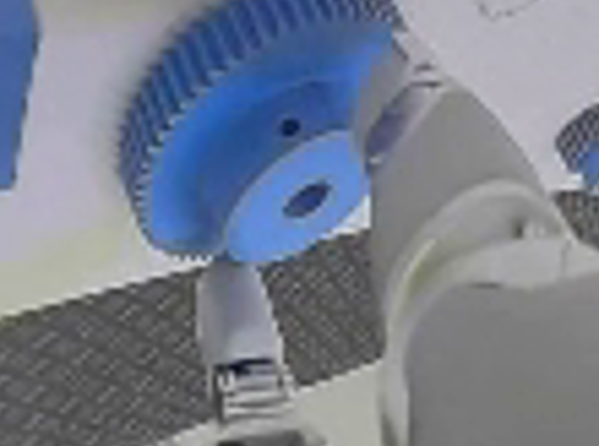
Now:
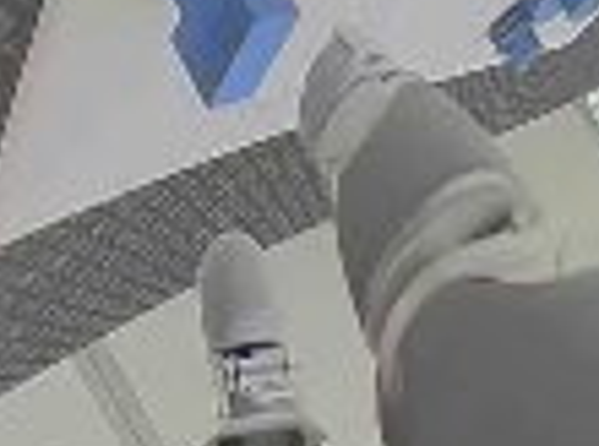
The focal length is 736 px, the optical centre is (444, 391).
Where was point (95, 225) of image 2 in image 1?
out of view
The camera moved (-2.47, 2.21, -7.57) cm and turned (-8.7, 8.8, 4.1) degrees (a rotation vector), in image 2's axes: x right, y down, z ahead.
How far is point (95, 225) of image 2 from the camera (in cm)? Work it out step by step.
In image 1: out of view, so can't triangulate
Depth: about 21.4 cm
